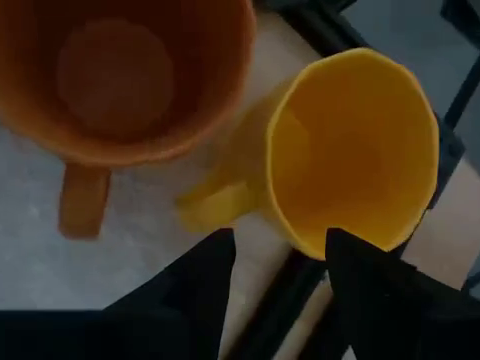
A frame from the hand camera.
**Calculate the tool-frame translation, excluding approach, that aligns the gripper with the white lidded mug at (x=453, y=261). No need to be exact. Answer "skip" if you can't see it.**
skip

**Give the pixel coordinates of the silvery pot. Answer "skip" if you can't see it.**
skip

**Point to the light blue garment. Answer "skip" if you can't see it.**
skip

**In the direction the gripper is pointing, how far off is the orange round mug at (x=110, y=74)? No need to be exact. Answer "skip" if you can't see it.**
about 3 in

